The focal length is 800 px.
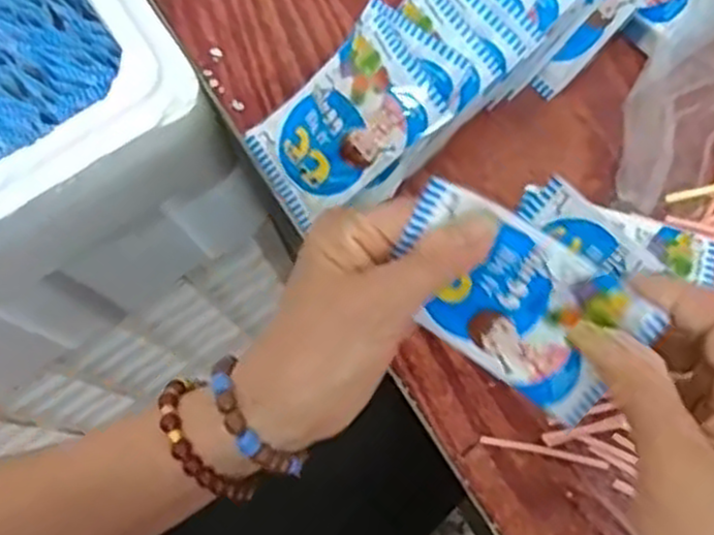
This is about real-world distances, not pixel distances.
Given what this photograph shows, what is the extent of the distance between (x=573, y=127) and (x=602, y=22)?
0.190 feet

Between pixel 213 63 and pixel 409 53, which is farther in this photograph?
pixel 213 63

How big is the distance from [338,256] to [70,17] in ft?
1.215

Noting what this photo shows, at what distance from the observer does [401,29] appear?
1.320ft

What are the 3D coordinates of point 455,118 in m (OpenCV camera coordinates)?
(0.050, -0.077, 0.406)

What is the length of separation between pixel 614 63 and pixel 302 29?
0.180 meters

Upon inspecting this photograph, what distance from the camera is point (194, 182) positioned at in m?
0.517

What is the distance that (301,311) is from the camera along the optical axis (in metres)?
0.313

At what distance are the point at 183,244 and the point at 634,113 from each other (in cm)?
33.7

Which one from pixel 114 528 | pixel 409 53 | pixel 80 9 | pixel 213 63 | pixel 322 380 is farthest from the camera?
pixel 80 9

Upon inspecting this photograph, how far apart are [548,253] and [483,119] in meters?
0.157

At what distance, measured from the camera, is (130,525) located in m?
0.337

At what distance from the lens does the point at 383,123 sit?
0.405 m

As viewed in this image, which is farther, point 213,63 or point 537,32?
point 213,63

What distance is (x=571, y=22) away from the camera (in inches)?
16.42

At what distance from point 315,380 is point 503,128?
0.203 metres

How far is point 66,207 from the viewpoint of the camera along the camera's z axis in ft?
1.484

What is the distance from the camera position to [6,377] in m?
0.600

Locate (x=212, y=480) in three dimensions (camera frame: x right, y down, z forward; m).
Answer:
(-0.058, 0.086, 0.323)

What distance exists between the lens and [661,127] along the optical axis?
15.97 inches

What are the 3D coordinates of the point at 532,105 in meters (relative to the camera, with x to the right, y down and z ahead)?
(0.098, -0.090, 0.437)

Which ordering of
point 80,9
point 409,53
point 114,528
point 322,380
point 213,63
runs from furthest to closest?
point 80,9 > point 213,63 > point 409,53 > point 114,528 > point 322,380

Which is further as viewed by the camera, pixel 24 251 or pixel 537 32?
pixel 24 251
